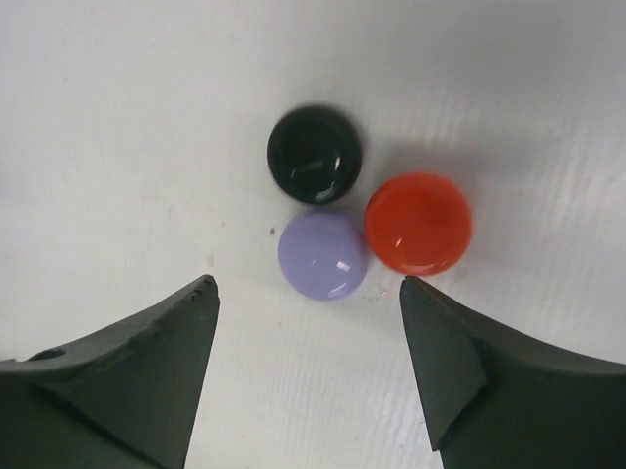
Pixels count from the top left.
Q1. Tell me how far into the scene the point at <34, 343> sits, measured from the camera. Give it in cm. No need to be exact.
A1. Approximately 36 cm

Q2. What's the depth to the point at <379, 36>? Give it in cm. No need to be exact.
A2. Approximately 18 cm

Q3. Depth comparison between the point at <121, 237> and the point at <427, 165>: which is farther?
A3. The point at <121, 237>

